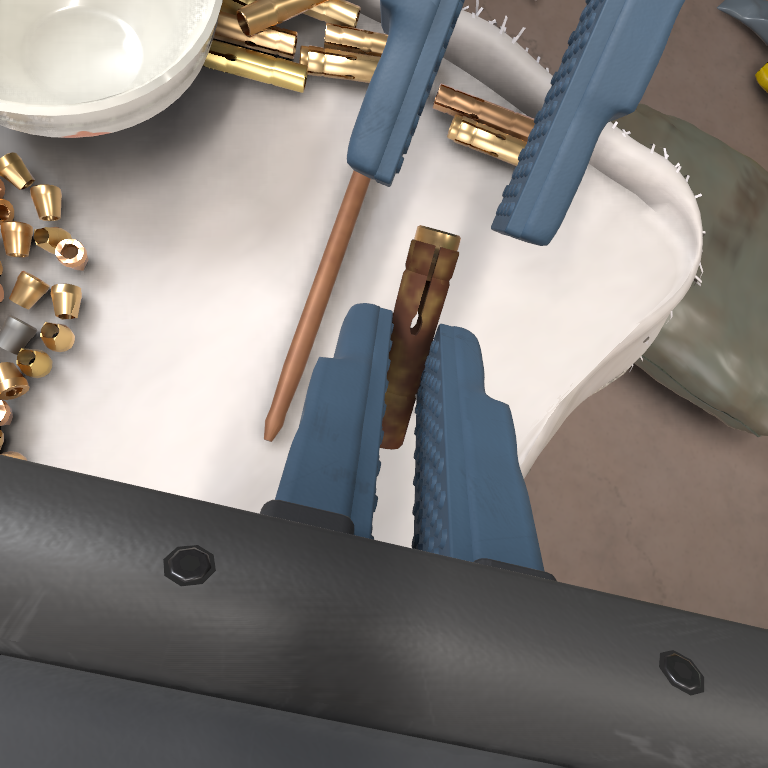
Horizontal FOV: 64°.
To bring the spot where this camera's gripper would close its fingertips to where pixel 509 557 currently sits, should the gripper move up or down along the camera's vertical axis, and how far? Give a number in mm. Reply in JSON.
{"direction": "down", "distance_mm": 33}

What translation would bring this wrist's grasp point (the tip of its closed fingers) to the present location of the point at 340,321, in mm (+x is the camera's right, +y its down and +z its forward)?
(-23, -17, 100)

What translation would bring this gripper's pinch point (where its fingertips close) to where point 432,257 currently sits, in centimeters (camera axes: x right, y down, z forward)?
(0.6, -2.0, -1.4)

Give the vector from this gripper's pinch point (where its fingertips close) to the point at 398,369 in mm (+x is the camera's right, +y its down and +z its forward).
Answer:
(-2, 5, -7)

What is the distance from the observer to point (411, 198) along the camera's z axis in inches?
10.61

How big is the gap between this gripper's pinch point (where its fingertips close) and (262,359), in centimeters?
10.6

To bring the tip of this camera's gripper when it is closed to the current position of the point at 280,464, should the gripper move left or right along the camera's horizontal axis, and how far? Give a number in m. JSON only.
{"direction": "left", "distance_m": 0.045}

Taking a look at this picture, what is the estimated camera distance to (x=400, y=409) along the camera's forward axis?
14.9cm

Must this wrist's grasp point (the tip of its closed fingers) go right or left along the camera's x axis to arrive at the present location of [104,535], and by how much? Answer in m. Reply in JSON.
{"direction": "left", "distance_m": 0.032}

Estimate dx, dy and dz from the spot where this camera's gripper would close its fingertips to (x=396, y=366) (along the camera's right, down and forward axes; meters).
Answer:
(-0.002, 0.004, -0.007)

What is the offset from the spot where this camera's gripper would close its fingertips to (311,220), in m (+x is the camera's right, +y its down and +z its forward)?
(-0.036, -0.061, 0.107)

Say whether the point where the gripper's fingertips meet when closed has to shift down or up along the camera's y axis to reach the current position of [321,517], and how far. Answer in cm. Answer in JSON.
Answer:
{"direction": "down", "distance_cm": 2.6}

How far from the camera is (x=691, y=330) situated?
26.53 inches

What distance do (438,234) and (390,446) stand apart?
5.2 centimetres

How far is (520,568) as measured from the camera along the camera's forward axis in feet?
0.28

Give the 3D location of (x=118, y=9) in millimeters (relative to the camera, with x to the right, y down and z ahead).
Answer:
(-109, -154, 253)

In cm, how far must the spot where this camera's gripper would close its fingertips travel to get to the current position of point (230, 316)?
11.6

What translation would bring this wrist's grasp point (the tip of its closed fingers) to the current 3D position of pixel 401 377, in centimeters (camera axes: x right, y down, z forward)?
(-0.1, 0.7, -0.6)
